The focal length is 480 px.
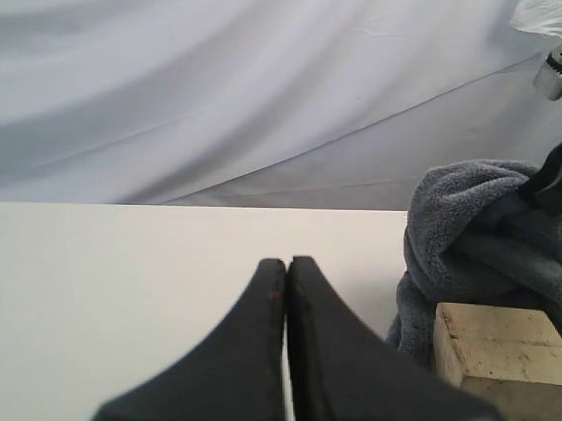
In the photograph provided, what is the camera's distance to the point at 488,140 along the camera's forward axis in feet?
2.580

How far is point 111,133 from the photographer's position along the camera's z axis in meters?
0.702

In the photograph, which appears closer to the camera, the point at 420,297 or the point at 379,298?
the point at 420,297

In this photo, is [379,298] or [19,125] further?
[19,125]

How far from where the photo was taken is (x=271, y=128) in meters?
0.732

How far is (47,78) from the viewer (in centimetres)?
65.0

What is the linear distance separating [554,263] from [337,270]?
163 millimetres

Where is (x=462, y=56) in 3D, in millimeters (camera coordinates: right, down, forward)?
(270, -229, 705)

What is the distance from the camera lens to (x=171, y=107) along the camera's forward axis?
0.695m

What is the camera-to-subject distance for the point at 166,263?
0.395 m

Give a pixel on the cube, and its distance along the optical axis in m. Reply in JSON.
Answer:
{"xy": [506, 361], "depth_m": 0.204}

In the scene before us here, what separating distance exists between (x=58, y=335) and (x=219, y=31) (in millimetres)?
458

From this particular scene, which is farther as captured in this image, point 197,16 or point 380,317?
point 197,16

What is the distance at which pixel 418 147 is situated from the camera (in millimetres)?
782

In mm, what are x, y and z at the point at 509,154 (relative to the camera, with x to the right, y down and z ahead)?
(380, -93, 799)

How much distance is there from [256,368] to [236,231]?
0.367m

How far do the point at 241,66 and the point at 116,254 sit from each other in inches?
14.62

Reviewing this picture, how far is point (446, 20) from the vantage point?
0.676 m
